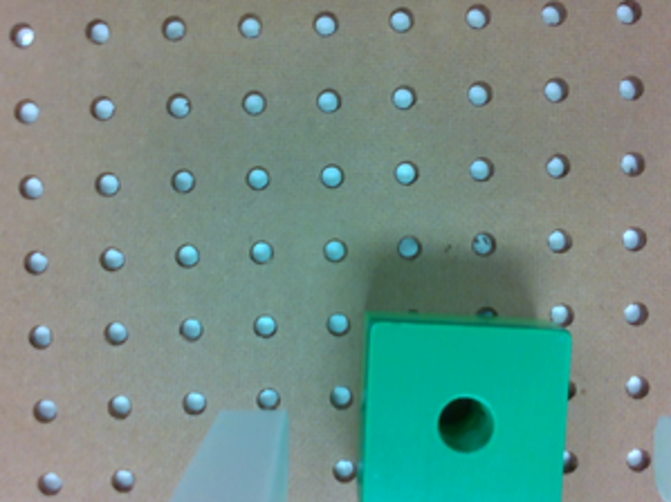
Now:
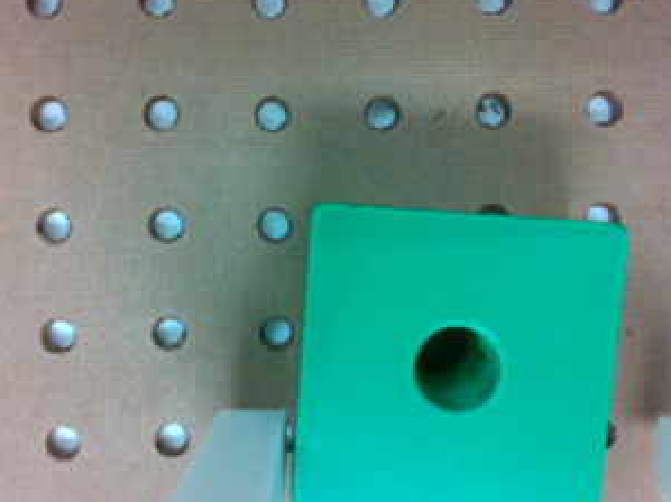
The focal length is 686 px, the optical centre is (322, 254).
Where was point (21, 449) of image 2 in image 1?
[169, 482]
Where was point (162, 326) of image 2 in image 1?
[263, 394]
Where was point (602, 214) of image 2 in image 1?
[561, 311]
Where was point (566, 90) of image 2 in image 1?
[533, 230]
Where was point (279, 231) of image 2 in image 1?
[341, 328]
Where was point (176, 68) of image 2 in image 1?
[271, 222]
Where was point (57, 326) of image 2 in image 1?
[192, 395]
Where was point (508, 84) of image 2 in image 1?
[493, 226]
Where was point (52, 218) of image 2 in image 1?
[188, 323]
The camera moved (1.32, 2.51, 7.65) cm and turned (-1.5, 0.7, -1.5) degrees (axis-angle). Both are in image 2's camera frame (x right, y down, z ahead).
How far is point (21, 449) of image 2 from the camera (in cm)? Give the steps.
Match in image 1: (169, 482)
Lens distortion: small
With the camera's turn undone = (169, 482) rotated by (1.5, -0.7, 1.5) degrees = (156, 459)
Disparity in x = 156 − 21 = 135 px
Pixels from centre = 156 − 322 = -166 px
Depth = (focal length × move right − pixels from centre × move ahead) / disparity = (686 × 1.32 − (-166) × 7.65) / 135 = (905.52 − (-1269.9)) / 135 = 2175.42 / 135 = 16.1 cm
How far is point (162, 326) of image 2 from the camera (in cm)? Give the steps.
Match in image 1: (263, 394)
Lens distortion: small
With the camera's turn undone = (263, 394) rotated by (1.5, -0.7, 1.5) degrees = (251, 374)
Disparity in x = 251 − 162 = 89 px
Pixels from centre = 251 − 322 = -71 px
Depth = (focal length × move right − pixels from centre × move ahead) / disparity = (686 × 1.32 − (-71) × 7.65) / 89 = (905.52 − (-543.15)) / 89 = 1448.67 / 89 = 16.3 cm
